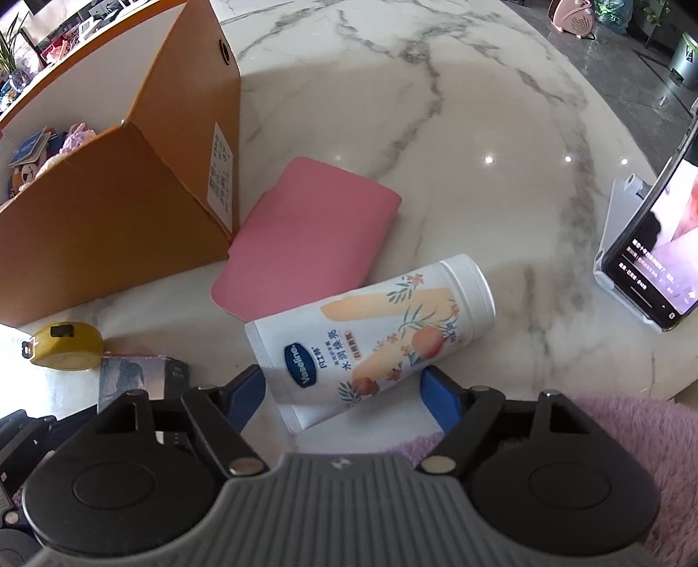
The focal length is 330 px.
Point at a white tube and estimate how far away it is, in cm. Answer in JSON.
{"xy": [326, 355], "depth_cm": 12.2}
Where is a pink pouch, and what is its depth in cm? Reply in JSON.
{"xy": [309, 243], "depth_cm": 16.9}
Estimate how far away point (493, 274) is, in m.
0.174
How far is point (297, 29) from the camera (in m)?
0.291
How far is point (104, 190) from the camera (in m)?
0.110
